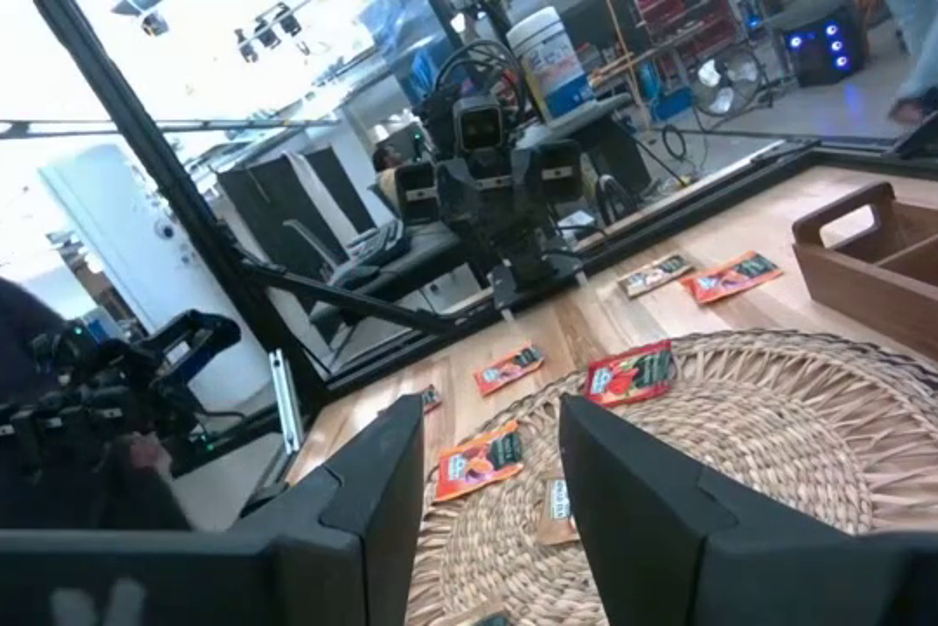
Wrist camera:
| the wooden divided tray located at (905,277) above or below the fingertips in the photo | Above. |
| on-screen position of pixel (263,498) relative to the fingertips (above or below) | Below. |
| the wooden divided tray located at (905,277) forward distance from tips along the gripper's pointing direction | 22 cm. |
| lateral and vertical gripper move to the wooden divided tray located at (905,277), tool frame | Right by 26 cm, then down by 4 cm. |
